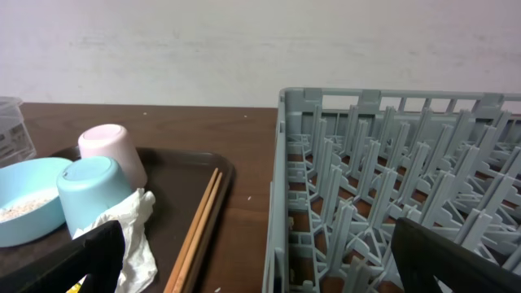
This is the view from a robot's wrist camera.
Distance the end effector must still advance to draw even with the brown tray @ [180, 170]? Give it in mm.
277 millimeters
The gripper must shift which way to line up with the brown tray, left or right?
Left
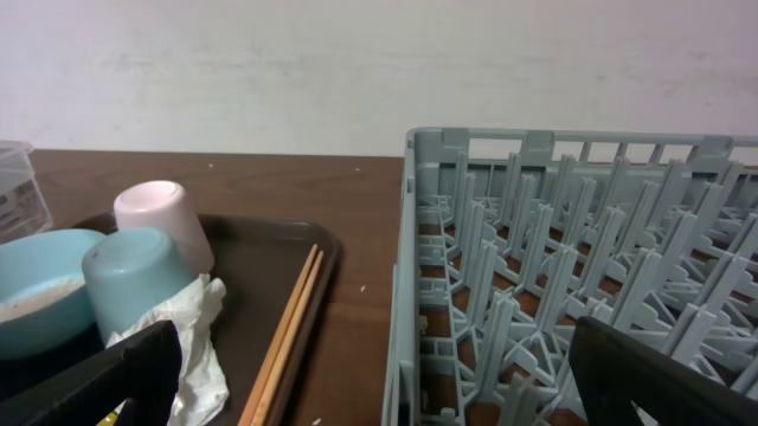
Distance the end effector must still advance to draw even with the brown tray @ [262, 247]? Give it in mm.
277 millimeters
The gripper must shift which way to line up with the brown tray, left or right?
Left
